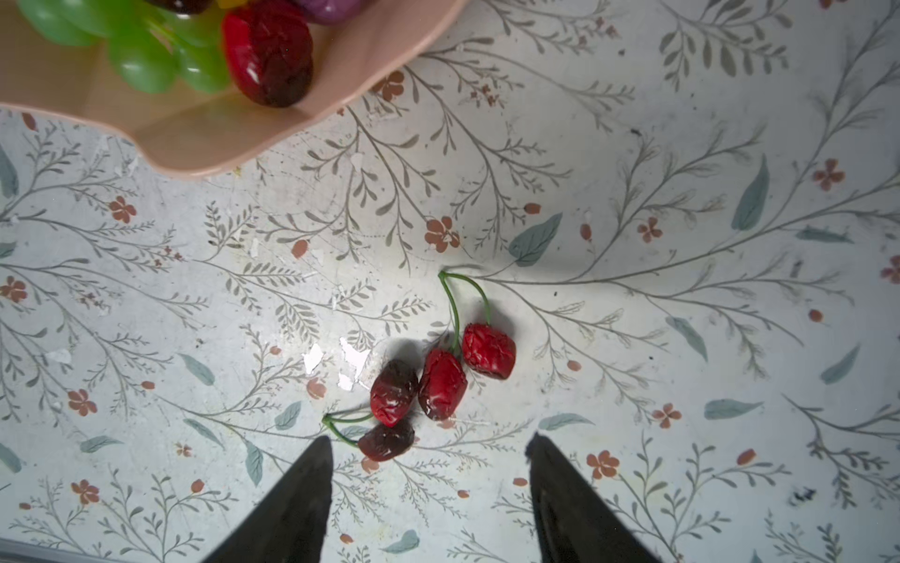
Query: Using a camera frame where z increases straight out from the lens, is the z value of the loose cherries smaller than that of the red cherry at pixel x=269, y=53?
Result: no
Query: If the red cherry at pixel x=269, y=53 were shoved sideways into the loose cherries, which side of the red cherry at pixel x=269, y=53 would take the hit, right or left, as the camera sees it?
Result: right
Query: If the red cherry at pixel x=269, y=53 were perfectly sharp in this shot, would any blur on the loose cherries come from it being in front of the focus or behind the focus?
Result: behind the focus
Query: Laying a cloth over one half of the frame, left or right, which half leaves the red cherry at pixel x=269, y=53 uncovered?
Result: right
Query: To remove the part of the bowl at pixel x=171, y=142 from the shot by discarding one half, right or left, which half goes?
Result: left
